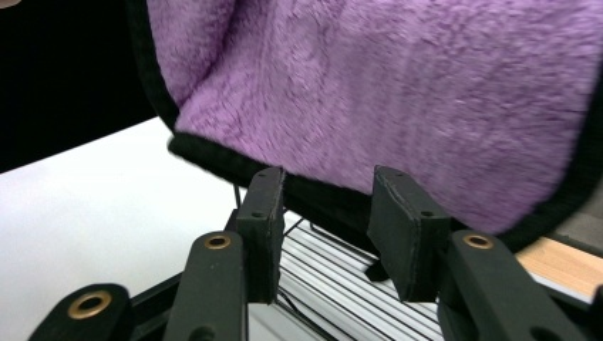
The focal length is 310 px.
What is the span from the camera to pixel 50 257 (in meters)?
0.36

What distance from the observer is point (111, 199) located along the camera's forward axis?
443mm

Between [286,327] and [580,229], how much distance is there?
142.2 cm

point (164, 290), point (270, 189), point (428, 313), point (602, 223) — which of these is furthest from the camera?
point (602, 223)

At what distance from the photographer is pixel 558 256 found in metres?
0.36

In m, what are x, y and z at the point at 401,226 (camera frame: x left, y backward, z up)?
(-0.028, -0.085, -0.015)

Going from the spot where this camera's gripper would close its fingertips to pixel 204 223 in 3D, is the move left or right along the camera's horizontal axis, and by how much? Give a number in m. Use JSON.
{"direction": "left", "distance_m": 0.134}

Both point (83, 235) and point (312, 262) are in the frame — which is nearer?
point (312, 262)

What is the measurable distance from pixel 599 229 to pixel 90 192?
1.66m

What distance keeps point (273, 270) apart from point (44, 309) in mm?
353

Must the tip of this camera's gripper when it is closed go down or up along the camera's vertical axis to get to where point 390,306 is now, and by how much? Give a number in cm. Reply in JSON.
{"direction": "down", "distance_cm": 12.6}

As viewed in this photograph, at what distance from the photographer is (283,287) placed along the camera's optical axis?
0.32 metres

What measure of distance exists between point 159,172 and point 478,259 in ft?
1.67

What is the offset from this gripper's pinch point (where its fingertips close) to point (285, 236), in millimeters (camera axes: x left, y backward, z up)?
(28, -269, -73)

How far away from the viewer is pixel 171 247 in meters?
0.37

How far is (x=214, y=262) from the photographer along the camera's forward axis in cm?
6.2

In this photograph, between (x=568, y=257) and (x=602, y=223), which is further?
(x=602, y=223)

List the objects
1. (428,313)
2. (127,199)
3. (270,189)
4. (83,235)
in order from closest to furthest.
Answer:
1. (270,189)
2. (428,313)
3. (83,235)
4. (127,199)

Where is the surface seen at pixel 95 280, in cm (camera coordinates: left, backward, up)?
(22.0, -33.0, -11.8)

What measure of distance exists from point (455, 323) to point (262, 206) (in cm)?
5.3

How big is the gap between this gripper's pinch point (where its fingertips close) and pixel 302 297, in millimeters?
235

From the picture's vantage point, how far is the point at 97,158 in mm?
535

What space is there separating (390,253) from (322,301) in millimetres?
242

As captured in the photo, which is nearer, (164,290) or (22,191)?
(164,290)

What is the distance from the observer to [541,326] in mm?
50

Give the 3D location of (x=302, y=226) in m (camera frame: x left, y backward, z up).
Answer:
(-0.003, -0.398, -0.071)

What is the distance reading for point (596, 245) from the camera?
1122 millimetres
